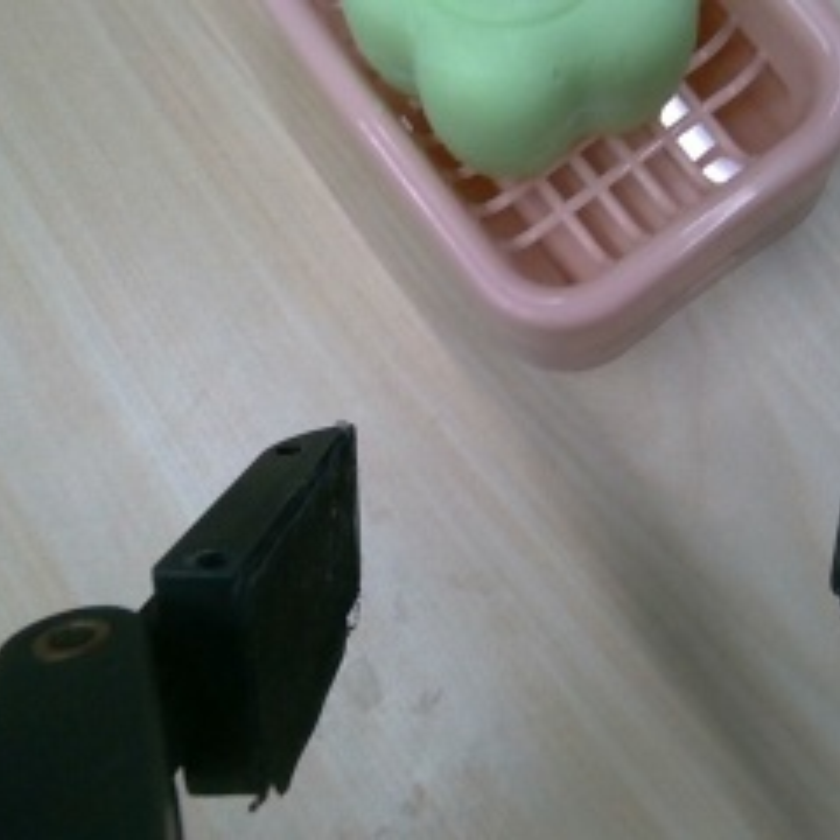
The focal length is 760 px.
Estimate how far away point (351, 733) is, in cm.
16.6
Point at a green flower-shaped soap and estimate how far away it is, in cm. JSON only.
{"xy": [533, 75], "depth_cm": 12.7}
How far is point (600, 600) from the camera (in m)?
0.163
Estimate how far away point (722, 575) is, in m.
0.161
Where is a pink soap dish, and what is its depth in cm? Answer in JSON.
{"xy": [582, 250], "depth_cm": 16.1}
